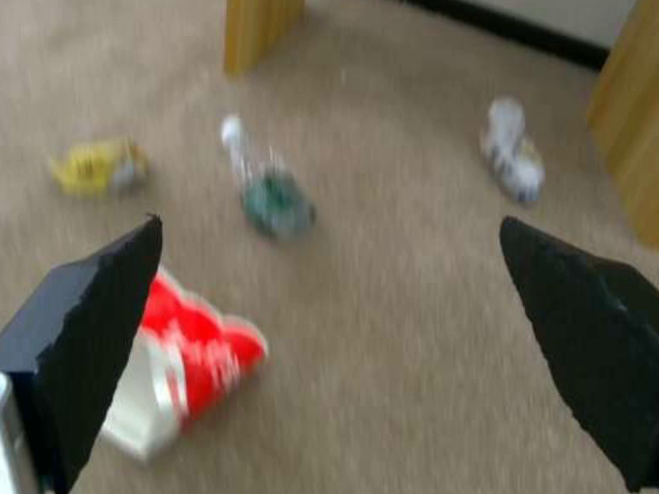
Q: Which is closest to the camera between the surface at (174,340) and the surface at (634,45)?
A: the surface at (174,340)
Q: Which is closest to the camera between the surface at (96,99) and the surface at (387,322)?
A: the surface at (387,322)
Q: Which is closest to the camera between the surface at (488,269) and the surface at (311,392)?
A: the surface at (311,392)
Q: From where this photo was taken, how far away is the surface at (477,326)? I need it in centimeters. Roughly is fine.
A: 47 cm
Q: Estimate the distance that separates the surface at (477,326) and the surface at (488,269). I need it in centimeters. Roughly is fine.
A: 8 cm
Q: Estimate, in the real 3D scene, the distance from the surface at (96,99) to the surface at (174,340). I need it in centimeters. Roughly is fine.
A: 41 cm
